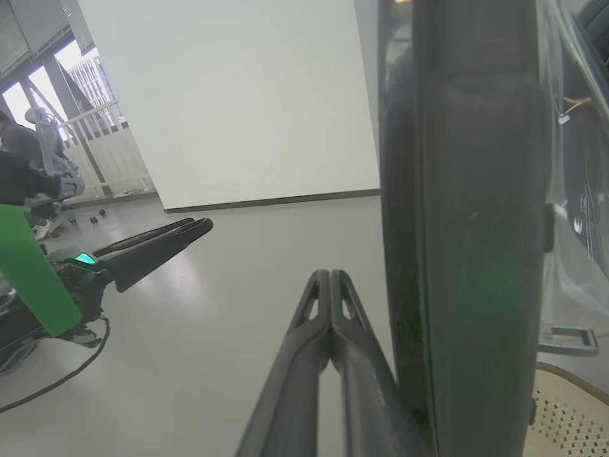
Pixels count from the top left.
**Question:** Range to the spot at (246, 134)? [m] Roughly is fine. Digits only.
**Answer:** 2.0

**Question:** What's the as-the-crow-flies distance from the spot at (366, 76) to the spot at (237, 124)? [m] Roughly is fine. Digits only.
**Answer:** 0.9

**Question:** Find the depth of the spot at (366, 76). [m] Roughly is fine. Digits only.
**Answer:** 1.6

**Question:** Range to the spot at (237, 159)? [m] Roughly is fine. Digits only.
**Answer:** 2.1

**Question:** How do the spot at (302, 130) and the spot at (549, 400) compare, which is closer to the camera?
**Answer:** spot at (549, 400)

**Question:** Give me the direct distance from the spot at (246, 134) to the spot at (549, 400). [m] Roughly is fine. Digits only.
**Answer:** 2.0

